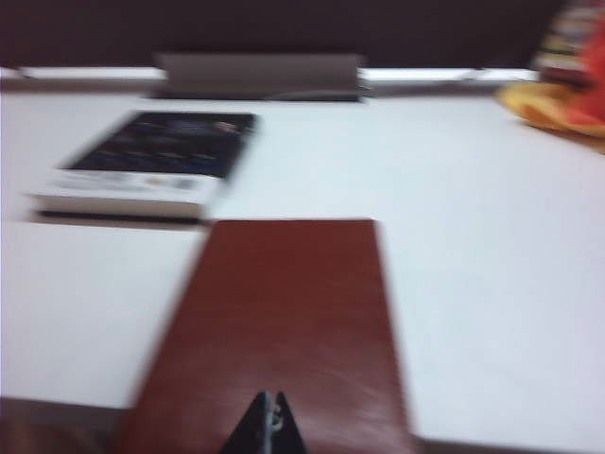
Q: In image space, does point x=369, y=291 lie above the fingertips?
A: Yes.
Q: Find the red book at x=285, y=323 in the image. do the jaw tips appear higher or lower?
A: The jaw tips are lower in the image.
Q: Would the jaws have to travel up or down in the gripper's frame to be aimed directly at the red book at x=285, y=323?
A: In the end effector's frame, the vertical direction toward the red book at x=285, y=323 is down.
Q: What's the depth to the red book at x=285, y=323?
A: The red book at x=285, y=323 has a depth from the camera of 268 mm.
